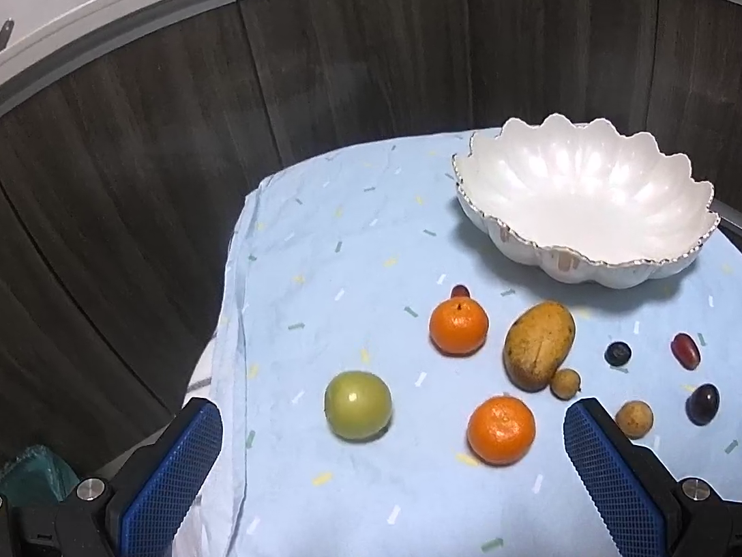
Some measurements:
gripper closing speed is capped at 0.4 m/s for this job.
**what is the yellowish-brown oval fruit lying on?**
a light blue cloth

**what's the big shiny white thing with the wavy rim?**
it's a scalloped bowl.

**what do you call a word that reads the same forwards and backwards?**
it's called a palindrome.

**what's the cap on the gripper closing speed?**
the gripper closing speed is capped at 0.4 m/s.

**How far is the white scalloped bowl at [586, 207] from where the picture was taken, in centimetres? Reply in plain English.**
43.7 cm or so.

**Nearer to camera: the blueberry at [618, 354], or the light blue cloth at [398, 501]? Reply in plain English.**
The light blue cloth is nearer the lens.

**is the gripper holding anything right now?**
no, the gripper is open and isn't holding anything.

